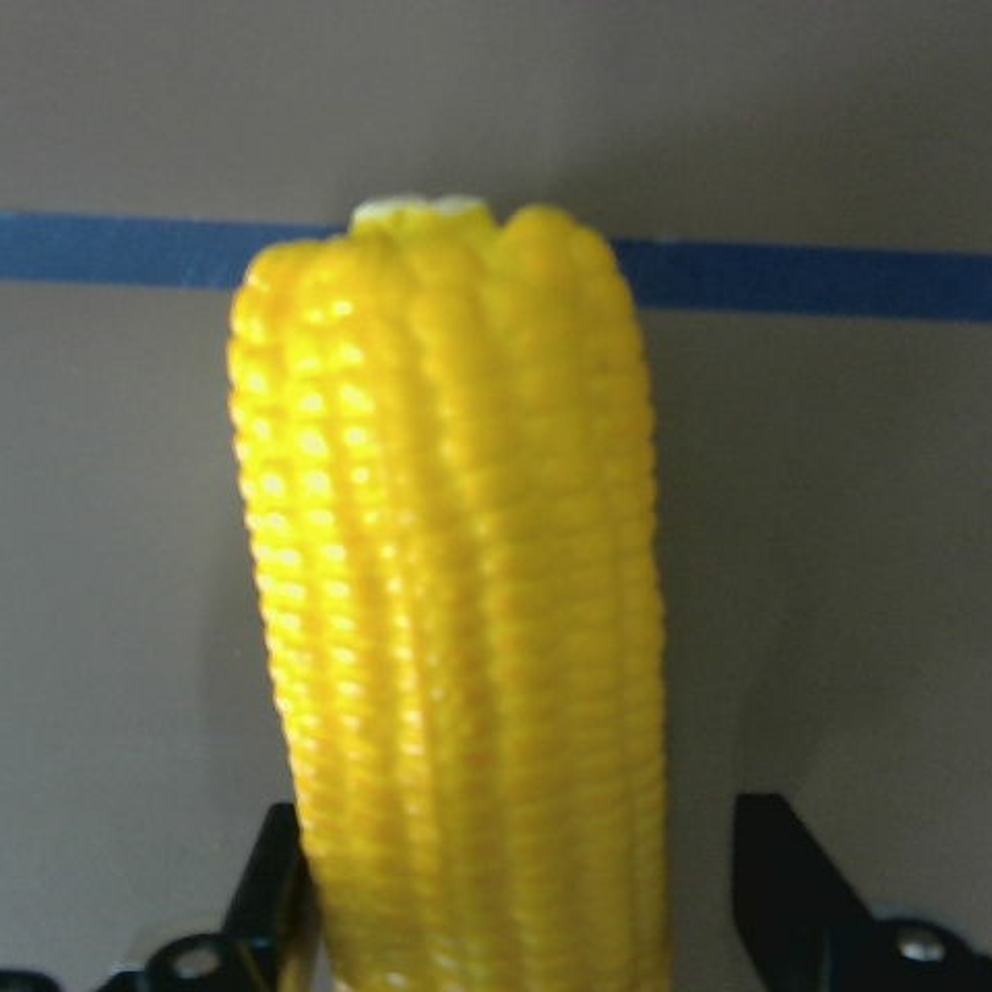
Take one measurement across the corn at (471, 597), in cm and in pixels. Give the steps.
Physical span ≈ 4.9 cm
Opposite edges: (260, 608), (658, 589)
Span in the image = √((658 − 260)² + (608 − 589)²) = 398 px
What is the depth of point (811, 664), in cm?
15.2
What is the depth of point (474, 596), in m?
0.108
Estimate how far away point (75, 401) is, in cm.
14.4
